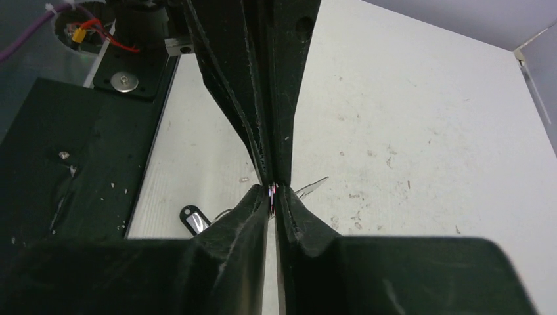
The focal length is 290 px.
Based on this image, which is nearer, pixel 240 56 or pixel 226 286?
pixel 226 286

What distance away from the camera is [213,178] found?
1.083 feet

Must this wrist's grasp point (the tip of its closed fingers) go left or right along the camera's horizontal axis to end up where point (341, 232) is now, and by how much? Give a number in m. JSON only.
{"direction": "right", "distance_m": 0.083}

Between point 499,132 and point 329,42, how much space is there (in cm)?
35.5

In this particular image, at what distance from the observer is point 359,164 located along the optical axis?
39.8 centimetres

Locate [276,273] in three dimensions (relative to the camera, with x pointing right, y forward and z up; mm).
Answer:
(0, 305, -125)

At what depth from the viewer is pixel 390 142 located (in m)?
0.43

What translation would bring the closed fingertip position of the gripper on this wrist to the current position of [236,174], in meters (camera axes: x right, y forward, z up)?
(-0.044, 0.190, -0.002)

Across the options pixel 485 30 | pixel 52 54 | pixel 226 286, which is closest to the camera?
pixel 226 286

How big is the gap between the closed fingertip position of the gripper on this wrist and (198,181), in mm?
194

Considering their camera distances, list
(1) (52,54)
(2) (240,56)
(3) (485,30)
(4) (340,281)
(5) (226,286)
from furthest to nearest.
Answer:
1. (3) (485,30)
2. (1) (52,54)
3. (2) (240,56)
4. (5) (226,286)
5. (4) (340,281)

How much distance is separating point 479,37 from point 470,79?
0.20m

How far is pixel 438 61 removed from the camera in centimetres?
55.9

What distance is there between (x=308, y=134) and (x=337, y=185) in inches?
3.12

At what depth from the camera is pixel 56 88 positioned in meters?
0.32

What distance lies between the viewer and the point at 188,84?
1.224 ft

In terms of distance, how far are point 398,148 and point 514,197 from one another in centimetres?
22.0

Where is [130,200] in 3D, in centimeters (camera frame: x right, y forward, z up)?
(-15.1, 29.4, -4.5)

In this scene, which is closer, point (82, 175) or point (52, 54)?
point (82, 175)

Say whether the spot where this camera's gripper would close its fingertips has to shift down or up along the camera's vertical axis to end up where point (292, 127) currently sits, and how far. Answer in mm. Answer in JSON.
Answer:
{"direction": "up", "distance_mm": 32}

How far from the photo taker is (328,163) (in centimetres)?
38.4

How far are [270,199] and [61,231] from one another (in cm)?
24.1

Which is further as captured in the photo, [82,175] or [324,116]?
[324,116]

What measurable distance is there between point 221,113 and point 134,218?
0.16m

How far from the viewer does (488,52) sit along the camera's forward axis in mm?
628

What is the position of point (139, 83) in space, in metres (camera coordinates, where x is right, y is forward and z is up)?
(-0.167, 0.347, 0.090)

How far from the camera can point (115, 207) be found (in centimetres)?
28.7
